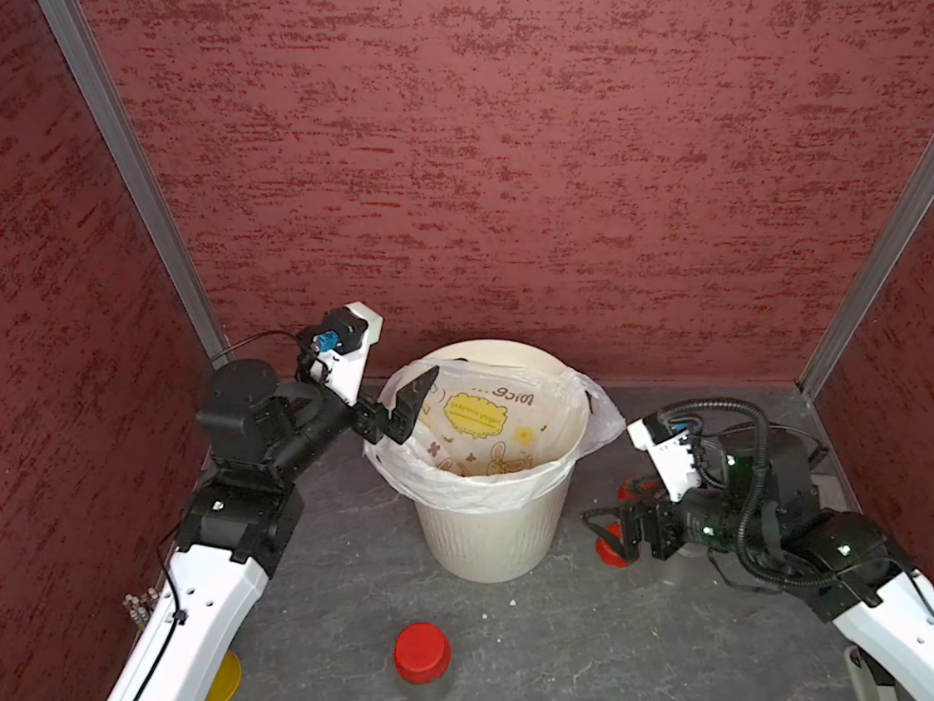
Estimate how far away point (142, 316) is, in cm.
95.4
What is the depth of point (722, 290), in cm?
109.1
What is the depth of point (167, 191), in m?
0.957
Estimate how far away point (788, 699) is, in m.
0.851
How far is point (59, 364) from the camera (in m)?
0.767
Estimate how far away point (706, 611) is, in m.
0.930
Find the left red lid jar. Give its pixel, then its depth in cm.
(423, 652), 75.8 cm
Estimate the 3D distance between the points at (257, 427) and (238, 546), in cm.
9.6
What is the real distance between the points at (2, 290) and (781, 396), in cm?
126.6
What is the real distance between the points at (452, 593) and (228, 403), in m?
0.565
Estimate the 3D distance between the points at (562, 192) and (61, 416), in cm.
77.4
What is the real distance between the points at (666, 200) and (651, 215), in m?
0.034
